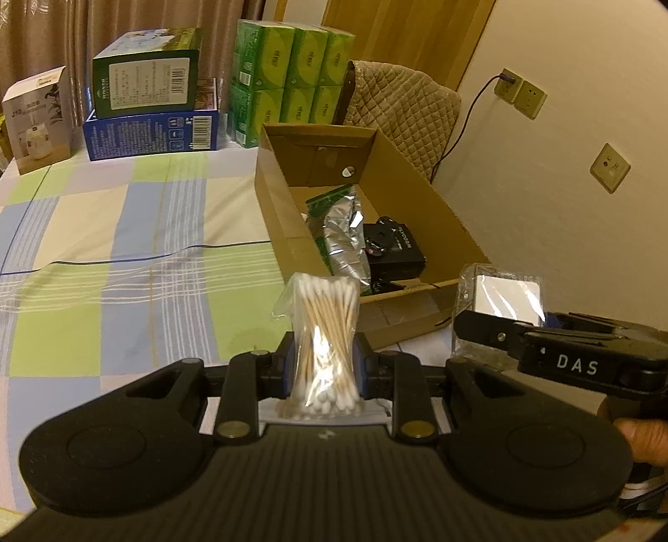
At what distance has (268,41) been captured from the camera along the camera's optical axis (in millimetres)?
450

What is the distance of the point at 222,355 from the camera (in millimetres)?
336

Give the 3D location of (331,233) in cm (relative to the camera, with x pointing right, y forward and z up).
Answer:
(-0.3, 38.6, 4.6)

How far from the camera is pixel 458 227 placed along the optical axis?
0.397m

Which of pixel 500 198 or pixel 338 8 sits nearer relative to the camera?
pixel 338 8

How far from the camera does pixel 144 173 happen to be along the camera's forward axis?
48.6 cm

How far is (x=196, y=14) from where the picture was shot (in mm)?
951

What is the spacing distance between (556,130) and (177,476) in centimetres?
91.6

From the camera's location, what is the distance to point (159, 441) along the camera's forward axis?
51 millimetres

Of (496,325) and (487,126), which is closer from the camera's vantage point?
(496,325)

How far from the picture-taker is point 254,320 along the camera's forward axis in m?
0.378

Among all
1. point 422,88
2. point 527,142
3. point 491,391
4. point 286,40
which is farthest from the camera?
point 422,88

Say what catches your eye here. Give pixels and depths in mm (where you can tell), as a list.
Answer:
- white appliance box (38,122)
- bed (124,249): 381 mm
- green carton (145,79): 403 mm
- crumpled silver foil pouch (345,241): 383 mm
- cardboard box (275,198): 397 mm
- blue carton (152,134): 493 mm

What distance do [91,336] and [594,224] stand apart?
3.240 feet

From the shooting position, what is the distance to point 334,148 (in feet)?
1.715

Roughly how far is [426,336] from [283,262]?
8.80 inches

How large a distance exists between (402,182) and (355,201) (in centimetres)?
10.8

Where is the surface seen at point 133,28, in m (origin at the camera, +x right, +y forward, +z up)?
(-0.901, 0.871, 1.095)
